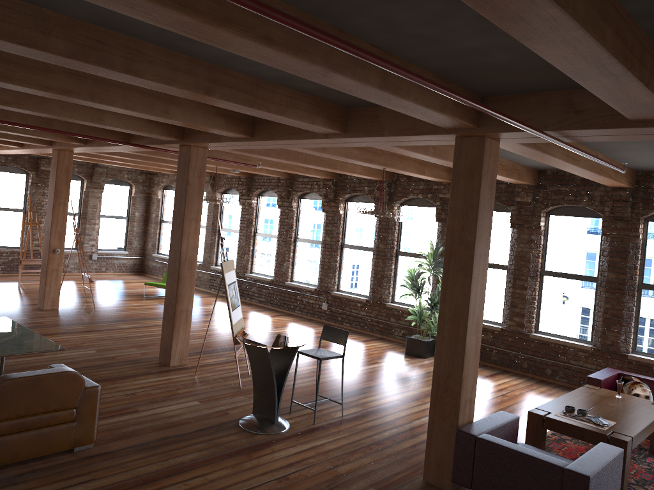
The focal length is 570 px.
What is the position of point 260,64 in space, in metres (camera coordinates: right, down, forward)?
(-0.51, -1.20, 4.40)

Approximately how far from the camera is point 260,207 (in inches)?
564

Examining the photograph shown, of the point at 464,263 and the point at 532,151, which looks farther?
the point at 532,151

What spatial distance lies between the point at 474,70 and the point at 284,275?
9.84 meters

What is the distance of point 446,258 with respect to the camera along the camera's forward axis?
5.02 meters

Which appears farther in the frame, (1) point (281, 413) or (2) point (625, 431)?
(1) point (281, 413)

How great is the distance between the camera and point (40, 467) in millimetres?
4606

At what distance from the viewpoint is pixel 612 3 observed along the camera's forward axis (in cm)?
259

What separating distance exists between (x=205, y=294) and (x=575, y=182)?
9.47 m

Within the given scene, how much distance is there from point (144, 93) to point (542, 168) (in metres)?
6.36

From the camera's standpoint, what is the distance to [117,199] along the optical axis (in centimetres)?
1702

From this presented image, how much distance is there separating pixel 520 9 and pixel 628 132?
2421mm

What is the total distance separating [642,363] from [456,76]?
20.3 feet

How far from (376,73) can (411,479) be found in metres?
3.57

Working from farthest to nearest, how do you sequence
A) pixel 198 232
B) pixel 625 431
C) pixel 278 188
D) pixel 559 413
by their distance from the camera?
pixel 278 188 → pixel 198 232 → pixel 559 413 → pixel 625 431

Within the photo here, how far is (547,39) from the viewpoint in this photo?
2493 millimetres

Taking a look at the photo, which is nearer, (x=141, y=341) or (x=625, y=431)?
(x=625, y=431)

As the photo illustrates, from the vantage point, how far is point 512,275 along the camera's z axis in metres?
9.58

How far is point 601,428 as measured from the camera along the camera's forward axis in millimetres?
5240

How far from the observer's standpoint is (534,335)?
30.3 feet

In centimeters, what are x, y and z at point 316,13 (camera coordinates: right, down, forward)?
(-6, -116, 318)

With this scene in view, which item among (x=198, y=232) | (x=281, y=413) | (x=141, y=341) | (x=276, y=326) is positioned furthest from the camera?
(x=276, y=326)

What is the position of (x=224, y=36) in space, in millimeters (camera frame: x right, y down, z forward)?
(-526, -936, 2904)
